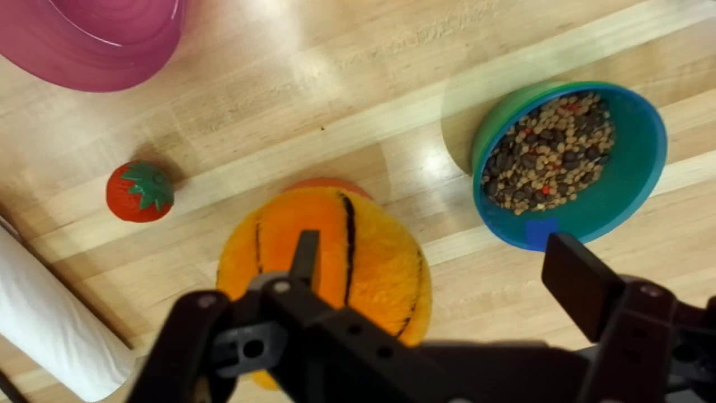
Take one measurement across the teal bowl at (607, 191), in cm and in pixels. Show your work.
Real size ≈ 12.1 cm
Edge pixels: (472, 171), (666, 158)
Apparent size = √((666 − 472)² + (171 − 158)²) = 194 px
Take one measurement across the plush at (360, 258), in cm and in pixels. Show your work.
Real size ≈ 10.5 cm
Edge pixels: (237, 226), (430, 277)
Apparent size = √((430 − 237)² + (277 − 226)²) = 200 px
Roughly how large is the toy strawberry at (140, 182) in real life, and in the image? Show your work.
Real size ≈ 4.3 cm
Edge pixels: (140, 160), (140, 223)
Apparent size = 223 − 160 = 63 px
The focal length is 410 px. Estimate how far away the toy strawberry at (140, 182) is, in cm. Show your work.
Depth = focal length × real size / apparent size = 410 × 4.3 / 63 = 28.0 cm
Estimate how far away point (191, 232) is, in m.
0.339
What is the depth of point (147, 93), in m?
0.279
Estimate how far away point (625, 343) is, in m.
0.086
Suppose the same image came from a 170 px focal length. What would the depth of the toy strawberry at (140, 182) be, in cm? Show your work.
Depth = focal length × real size / apparent size = 170 × 4.3 / 63 = 11.6 cm
